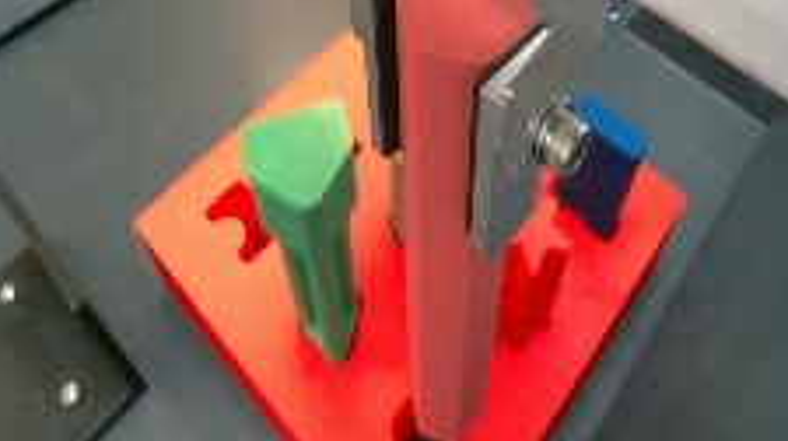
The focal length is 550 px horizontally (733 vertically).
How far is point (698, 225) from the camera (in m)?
0.377
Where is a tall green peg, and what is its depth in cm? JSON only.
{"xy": [313, 229], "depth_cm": 19.7}
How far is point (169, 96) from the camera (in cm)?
42.3
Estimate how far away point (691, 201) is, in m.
0.386
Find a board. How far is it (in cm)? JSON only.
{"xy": [565, 379], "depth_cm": 27.3}
